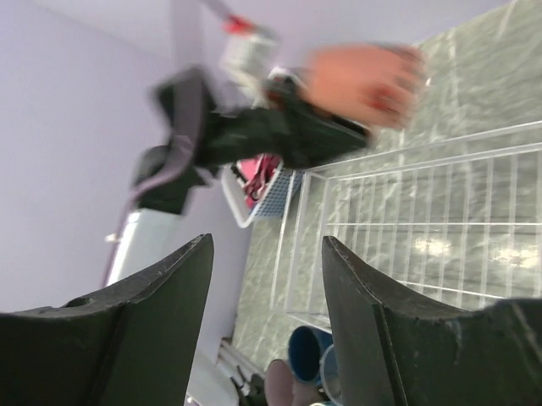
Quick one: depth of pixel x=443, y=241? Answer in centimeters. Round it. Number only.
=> 48
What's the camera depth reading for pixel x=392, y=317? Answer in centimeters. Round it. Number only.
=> 6
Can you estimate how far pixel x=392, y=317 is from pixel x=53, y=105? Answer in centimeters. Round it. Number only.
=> 89
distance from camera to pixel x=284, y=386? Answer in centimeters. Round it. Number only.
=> 62
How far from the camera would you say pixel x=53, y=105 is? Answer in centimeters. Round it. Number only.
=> 74
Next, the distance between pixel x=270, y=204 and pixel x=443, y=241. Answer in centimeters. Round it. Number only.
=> 39
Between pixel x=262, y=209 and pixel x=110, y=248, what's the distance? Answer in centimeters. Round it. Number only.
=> 38
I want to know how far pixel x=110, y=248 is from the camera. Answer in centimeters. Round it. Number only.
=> 80
